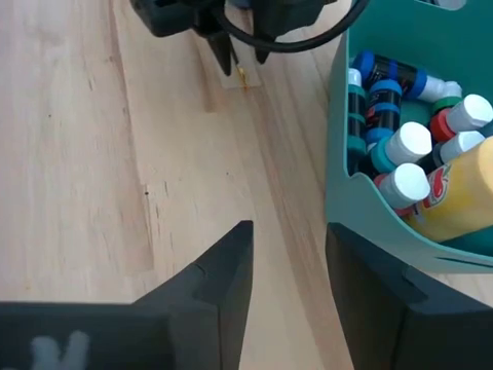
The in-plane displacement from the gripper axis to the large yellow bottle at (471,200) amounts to 11.6 cm right and 2.2 cm down.
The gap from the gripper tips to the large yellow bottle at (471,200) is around 14.8 cm.
